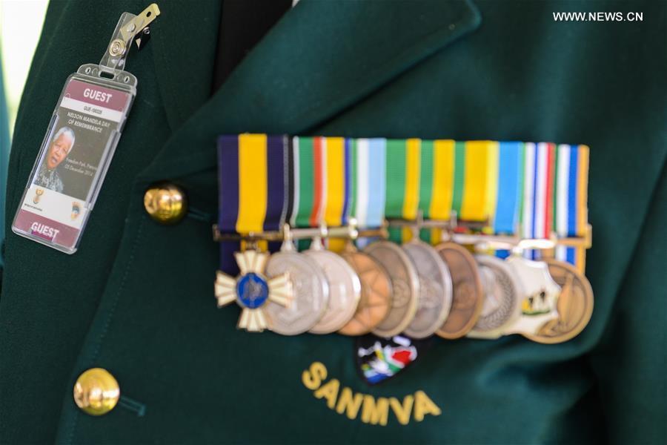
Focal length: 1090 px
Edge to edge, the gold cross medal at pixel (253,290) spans 3.3 centimeters.
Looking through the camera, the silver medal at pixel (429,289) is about 45.3 centimeters away.
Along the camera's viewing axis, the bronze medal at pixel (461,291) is 45.3 centimeters out.
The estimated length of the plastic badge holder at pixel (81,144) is 12.6 centimeters.
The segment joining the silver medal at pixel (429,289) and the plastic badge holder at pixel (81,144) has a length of 18.5 centimeters.
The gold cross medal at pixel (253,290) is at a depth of 45.8 centimeters.
